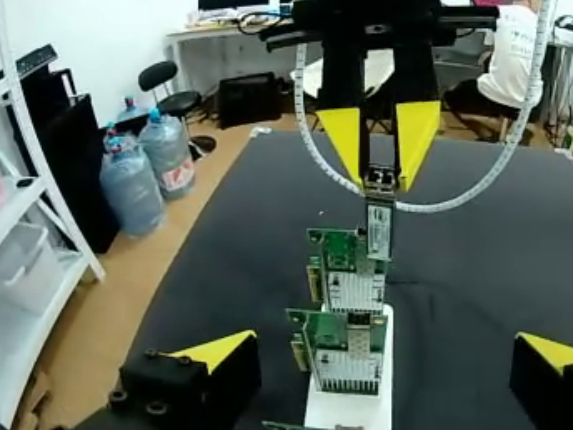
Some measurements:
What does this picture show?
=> A black gripper with yellow-sided fingers holds a small metal part above a row of green circuit boards on a dark table, in a room with large water bottles and a person seated in the background.
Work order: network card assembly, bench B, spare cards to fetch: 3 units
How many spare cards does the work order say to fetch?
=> The work order says to fetch 3 units.
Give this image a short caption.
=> Robot gripper working above green circuit boards
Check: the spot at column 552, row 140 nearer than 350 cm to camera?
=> yes
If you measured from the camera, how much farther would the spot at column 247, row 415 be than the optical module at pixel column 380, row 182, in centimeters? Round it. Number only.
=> 15
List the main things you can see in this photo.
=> Gripper jaws, green circuit boards, dark tabletop, water bottles, stool, shelf, seated person
